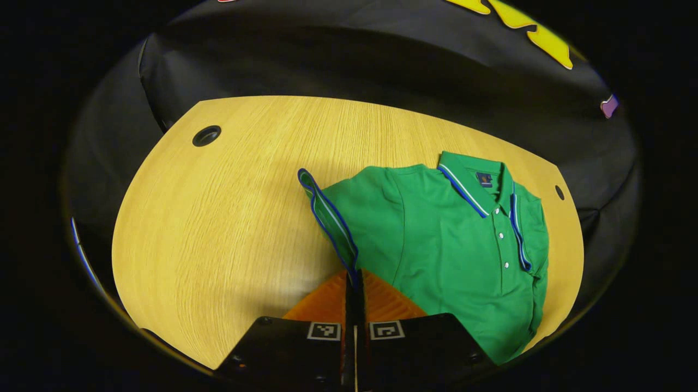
Distance, the point at column 413, row 314 to the point at column 319, row 293 (centimetres)? A rough figure will do.
Answer: 6
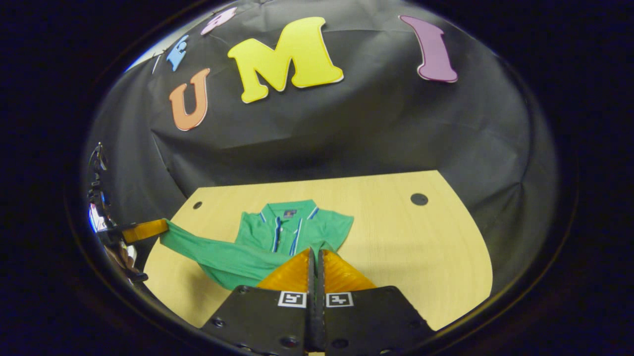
Distance, the point at column 202, row 104 to the point at column 201, row 152 (centimetres)? A rough figure will do.
Answer: 25
